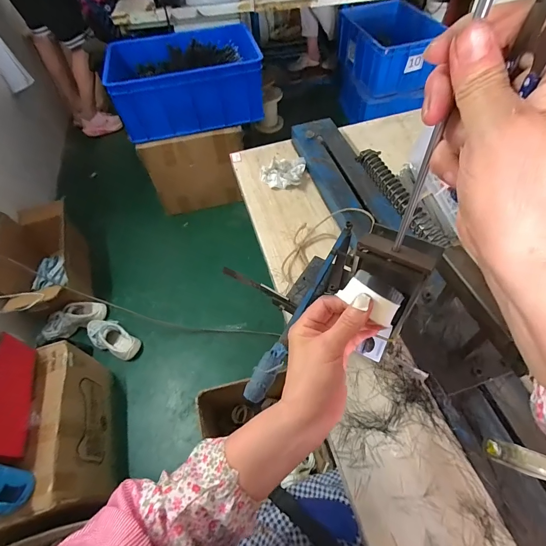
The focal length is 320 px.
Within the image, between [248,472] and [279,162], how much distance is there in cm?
60.6

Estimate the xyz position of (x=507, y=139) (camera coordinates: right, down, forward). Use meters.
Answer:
(0.099, -0.056, 0.135)

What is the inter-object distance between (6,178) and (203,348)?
1.153 m

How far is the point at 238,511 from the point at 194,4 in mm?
1650

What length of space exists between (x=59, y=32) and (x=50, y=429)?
1.805 m

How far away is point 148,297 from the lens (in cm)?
133.7

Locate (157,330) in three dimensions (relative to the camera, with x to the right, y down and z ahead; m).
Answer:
(-0.465, 0.232, 1.280)

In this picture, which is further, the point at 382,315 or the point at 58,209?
the point at 58,209

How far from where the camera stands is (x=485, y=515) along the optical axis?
37.9 centimetres

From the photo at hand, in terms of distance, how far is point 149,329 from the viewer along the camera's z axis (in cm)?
128.2

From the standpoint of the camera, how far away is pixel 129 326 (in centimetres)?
128.6

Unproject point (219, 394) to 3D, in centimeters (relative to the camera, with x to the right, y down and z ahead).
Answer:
(-14.9, 33.6, 88.2)

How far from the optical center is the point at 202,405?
863mm

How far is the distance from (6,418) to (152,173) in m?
0.977

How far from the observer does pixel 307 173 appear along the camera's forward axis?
2.366 ft

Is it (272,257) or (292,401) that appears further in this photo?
(272,257)

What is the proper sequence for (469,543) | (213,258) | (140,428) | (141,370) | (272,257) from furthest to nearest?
(213,258)
(141,370)
(140,428)
(272,257)
(469,543)

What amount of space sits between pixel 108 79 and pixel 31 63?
854mm

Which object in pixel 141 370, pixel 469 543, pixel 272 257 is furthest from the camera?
pixel 141 370

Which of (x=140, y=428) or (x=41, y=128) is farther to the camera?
(x=41, y=128)

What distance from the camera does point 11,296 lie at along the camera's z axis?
1.205 m

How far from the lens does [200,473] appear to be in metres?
0.296

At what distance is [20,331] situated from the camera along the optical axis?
1175 mm
